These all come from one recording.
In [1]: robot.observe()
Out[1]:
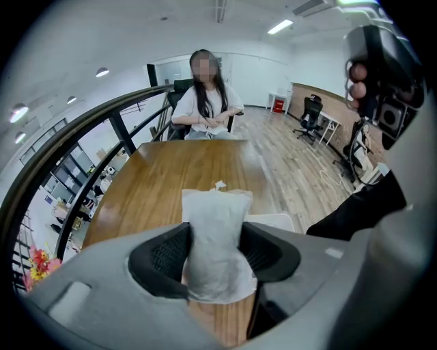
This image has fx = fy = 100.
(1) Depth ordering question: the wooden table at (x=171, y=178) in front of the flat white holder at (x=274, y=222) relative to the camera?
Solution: nope
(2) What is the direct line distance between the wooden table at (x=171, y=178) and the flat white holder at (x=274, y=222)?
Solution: 324 mm
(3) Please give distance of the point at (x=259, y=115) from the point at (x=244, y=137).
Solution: 1901 mm
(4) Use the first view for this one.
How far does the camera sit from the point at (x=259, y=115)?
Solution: 3166 mm
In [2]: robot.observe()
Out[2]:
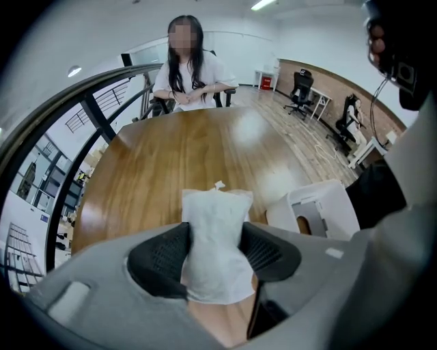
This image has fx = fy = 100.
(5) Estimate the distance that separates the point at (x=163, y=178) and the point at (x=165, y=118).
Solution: 284 mm
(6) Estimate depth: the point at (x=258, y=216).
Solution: 154 mm
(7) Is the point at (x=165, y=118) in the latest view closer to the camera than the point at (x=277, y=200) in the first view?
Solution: yep
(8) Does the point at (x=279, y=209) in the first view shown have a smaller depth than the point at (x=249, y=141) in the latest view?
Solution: nope
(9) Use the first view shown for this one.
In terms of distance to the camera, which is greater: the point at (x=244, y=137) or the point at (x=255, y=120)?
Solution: the point at (x=255, y=120)
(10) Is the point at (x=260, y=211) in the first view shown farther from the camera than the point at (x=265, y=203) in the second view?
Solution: yep
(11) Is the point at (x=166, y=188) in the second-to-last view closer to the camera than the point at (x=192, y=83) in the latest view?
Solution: yep
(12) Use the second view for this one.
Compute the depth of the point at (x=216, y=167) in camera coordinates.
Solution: 210 mm
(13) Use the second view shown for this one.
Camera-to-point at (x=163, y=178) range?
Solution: 197 mm
